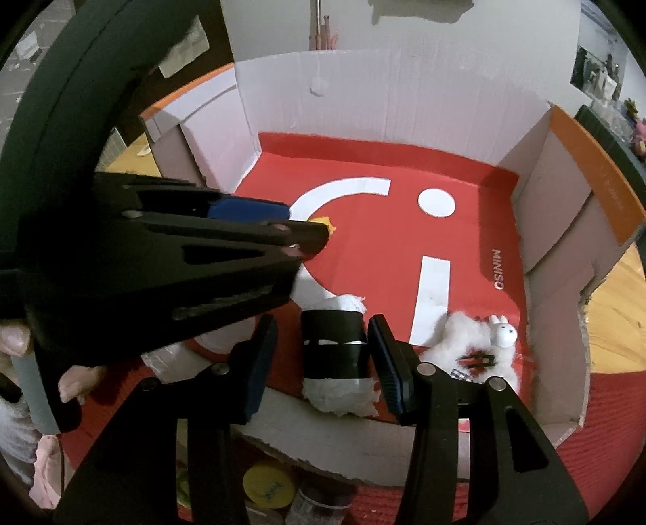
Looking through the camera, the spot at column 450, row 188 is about 18.0 cm away.
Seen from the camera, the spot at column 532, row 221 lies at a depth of 14.2 cm.
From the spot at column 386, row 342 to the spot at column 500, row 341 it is 6.6 cm.
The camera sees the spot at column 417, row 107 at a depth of 15.2 cm.
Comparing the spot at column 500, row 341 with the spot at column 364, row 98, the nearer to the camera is the spot at column 500, row 341.
